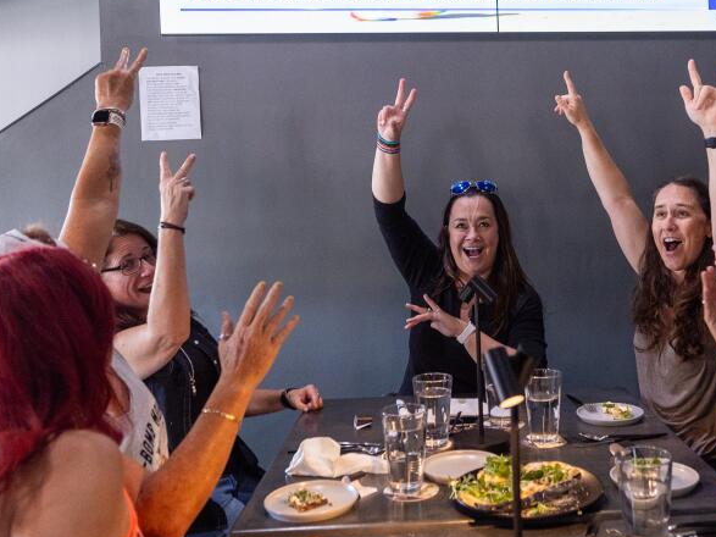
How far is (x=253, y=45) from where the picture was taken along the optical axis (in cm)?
360

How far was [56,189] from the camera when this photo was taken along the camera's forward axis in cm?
381

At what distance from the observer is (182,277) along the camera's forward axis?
2277 mm

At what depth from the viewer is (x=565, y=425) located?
7.85 feet

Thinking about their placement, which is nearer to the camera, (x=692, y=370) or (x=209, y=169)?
(x=692, y=370)

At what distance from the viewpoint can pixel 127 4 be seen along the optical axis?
3619mm

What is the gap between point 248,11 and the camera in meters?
3.52

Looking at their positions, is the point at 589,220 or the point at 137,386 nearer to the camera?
the point at 137,386

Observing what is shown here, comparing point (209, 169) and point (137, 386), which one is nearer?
point (137, 386)

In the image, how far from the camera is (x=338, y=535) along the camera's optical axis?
172cm

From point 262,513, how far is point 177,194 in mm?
982

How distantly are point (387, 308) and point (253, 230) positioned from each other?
0.71m

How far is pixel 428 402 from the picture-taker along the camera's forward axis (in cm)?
227

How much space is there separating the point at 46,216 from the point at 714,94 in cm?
295

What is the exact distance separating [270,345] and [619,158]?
2.34 m

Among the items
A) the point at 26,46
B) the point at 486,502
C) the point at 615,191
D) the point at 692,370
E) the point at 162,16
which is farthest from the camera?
the point at 26,46

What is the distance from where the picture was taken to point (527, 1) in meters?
3.44

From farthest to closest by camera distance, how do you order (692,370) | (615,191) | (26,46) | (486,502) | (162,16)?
(26,46)
(162,16)
(615,191)
(692,370)
(486,502)

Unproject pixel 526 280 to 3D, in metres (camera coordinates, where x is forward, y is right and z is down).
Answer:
(3.15, 0.70, 0.05)

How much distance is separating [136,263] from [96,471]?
1540mm

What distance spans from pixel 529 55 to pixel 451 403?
5.82 ft

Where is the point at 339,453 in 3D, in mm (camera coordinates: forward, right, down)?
(2208, -38, 498)

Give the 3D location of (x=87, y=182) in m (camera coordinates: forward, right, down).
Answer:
(2.16, -0.69, -0.23)
